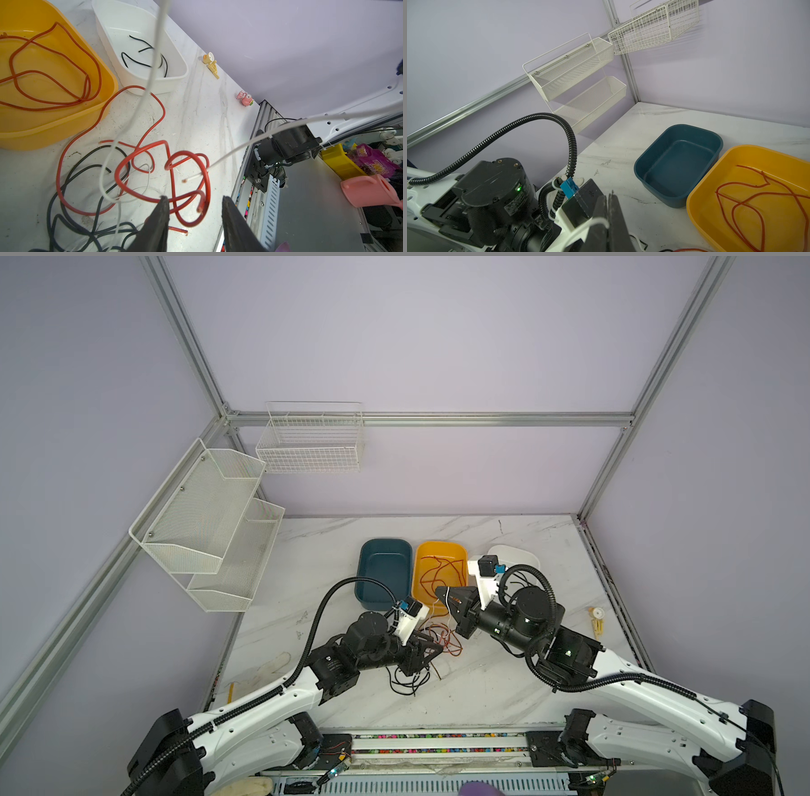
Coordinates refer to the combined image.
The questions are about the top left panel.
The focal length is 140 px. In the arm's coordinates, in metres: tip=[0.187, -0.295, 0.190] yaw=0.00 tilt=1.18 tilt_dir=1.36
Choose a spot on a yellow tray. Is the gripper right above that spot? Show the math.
Yellow tray: pixel (43, 128)
Going straight down, the gripper lands at: (143, 227)
Gap right in the picture ≈ -0.142 m
Gap up in the picture ≈ 0.079 m
Picture right, in the arm's axes = (cos(yaw), sin(yaw)) = (cos(0.00), sin(0.00)) = (1.000, 0.000)
Picture up, in the arm's axes = (-sin(yaw), cos(yaw)) = (0.000, 1.000)
Move = gap right * picture right + gap up * picture up = -0.142 * (1.000, 0.000) + 0.079 * (0.000, 1.000) = (-0.142, 0.079) m
New position = tip + move = (0.187, -0.295) + (-0.142, 0.079) = (0.045, -0.216) m
Length of the move = sqrt((-0.142)^2 + 0.079^2) = 0.162 m
Lined up (within 0.02 m)? 0.162 >= 0.02, so no
